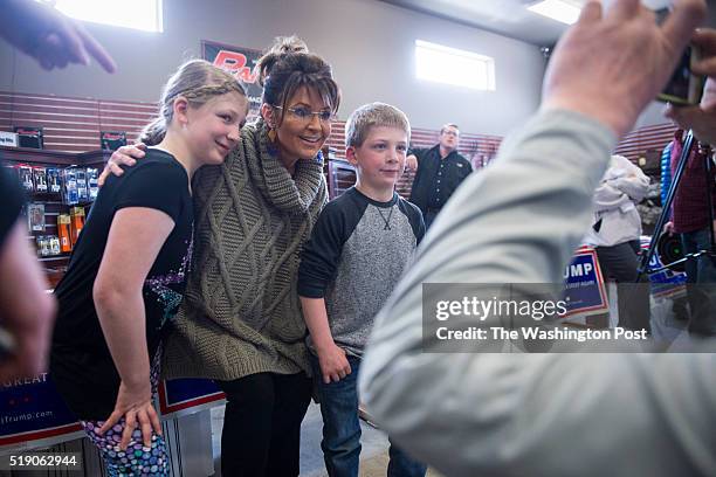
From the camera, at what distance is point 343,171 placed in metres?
5.41

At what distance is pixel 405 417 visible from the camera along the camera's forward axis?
1.15 feet

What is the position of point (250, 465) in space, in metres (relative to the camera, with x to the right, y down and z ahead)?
(-0.31, 0.66, 1.38)

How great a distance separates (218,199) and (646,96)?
1.27 meters

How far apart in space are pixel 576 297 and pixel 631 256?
2.75 feet

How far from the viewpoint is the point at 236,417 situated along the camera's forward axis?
139 cm

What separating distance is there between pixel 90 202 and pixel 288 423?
3894 millimetres

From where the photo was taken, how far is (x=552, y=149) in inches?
14.6

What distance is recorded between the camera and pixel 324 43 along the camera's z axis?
6.81m

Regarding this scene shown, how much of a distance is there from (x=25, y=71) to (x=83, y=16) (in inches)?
32.5

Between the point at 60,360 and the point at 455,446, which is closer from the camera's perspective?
the point at 455,446

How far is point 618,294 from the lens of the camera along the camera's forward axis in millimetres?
3525

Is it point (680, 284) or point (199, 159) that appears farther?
point (680, 284)

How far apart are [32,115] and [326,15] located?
397 cm

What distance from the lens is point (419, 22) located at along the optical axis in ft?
25.6

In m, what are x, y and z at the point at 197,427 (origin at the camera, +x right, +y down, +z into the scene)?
(-0.72, 0.85, 2.15)

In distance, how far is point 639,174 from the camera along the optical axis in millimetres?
3953

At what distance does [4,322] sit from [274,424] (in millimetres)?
1214

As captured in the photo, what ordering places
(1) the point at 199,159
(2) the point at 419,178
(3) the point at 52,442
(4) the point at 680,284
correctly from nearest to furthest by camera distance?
(1) the point at 199,159 < (3) the point at 52,442 < (4) the point at 680,284 < (2) the point at 419,178

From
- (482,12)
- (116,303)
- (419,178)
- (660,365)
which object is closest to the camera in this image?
(660,365)

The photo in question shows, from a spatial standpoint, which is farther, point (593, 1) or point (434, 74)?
point (434, 74)

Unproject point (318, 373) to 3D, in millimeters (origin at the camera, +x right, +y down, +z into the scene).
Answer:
(-133, 459, 1622)

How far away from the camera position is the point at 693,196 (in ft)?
9.17
